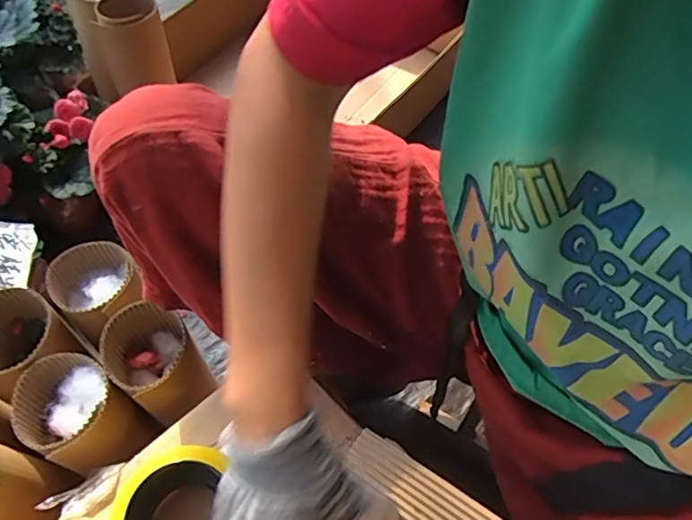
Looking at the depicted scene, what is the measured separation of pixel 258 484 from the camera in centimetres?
33.2

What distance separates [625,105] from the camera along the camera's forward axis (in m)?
0.215

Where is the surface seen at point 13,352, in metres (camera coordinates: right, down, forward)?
(-0.360, 0.101, 0.604)

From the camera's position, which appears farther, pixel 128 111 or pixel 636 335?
pixel 128 111

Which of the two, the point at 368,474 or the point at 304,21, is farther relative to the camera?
the point at 368,474

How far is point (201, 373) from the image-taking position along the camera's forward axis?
0.554 metres

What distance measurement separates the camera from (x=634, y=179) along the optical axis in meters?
0.228

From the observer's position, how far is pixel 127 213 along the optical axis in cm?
39.5

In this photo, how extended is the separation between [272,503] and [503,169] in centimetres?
22.7

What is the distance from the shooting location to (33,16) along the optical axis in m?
0.880

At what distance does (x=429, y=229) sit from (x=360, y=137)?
96mm

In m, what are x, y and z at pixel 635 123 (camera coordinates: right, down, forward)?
(0.112, -0.053, 0.217)

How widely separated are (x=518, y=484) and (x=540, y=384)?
0.147m

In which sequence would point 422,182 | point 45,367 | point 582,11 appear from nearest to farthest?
point 582,11 → point 422,182 → point 45,367

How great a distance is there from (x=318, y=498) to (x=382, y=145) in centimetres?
27.5

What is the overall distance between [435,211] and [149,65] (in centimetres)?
62.1

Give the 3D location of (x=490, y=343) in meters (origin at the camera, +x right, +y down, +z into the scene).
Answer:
(0.105, 0.061, 0.406)

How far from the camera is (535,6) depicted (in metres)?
0.218

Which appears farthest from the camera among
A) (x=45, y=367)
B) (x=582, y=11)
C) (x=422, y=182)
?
(x=45, y=367)

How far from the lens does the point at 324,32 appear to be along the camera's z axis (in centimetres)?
28.4

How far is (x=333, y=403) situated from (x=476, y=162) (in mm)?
295

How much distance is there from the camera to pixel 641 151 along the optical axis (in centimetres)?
22.0

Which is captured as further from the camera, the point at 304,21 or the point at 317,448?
the point at 317,448
